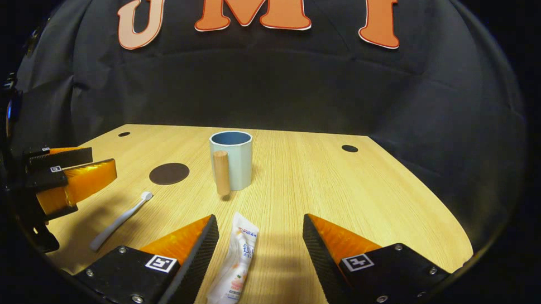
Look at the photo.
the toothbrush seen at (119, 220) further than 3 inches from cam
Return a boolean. true
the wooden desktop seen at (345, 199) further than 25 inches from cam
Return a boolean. false
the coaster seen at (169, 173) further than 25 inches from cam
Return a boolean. false
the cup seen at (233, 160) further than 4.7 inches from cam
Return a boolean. true
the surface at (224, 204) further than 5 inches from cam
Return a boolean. true
